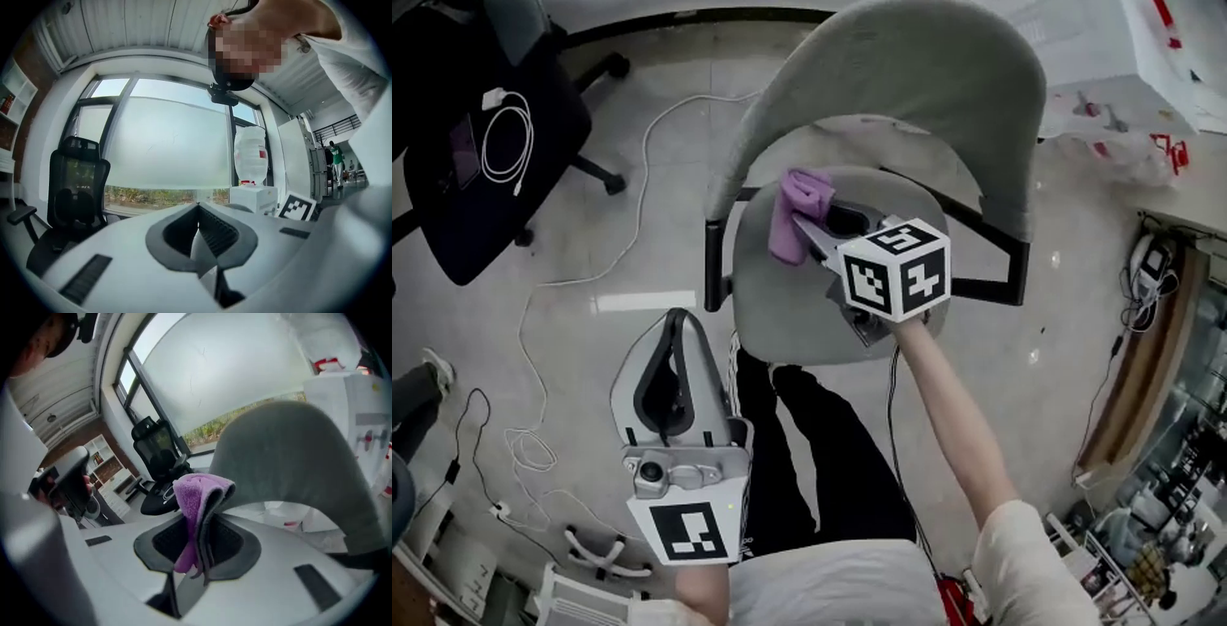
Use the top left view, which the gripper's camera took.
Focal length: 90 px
the spot at 173,198 depth value - 1.052 m
Euclidean distance the spot at 162,203 to the spot at 217,161 - 0.905 m
distance from camera to the spot at 162,203 - 1.013 m
the spot at 217,161 z-depth - 1.259 m
more distant of the spot at 156,131 / the spot at 243,107 - the spot at 243,107
estimated depth of the spot at 182,167 - 1.124 m
the spot at 279,145 z distance from camera - 1.283 m
